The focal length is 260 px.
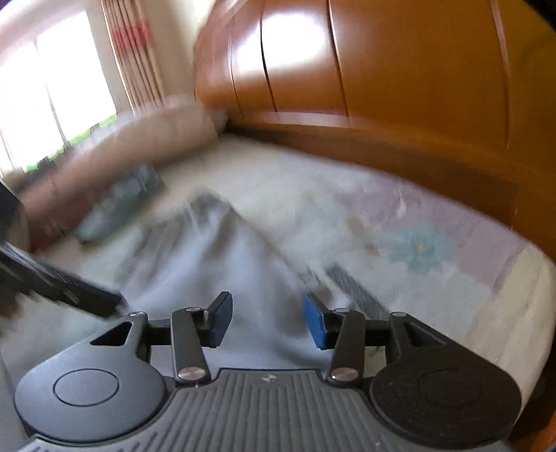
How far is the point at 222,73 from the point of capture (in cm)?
77.2

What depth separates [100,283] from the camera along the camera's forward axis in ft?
1.050

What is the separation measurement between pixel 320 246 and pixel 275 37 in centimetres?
46.7

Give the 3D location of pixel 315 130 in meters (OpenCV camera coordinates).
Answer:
(0.079, -0.191, 0.425)

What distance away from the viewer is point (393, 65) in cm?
23.3

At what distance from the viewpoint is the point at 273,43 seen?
0.438 meters

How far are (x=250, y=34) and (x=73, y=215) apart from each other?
77.2 cm

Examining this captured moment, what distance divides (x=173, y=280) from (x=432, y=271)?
0.229 m

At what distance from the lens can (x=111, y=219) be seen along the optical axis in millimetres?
478

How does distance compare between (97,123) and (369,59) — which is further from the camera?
(97,123)

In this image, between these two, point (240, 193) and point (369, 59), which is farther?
point (240, 193)

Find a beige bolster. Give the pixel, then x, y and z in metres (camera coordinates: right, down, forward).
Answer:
(115, 167), at (-0.487, -0.226, 0.688)

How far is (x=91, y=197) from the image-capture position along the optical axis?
70.3 cm

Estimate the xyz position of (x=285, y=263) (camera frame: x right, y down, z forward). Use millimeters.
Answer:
(13, 21, 227)

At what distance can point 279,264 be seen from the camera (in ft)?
0.729

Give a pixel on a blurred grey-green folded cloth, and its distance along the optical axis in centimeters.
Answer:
[117, 205], 49.5 centimeters

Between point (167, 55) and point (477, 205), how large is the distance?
2.600 metres

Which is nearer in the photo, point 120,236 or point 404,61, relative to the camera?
point 404,61

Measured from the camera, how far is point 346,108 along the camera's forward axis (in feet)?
1.144
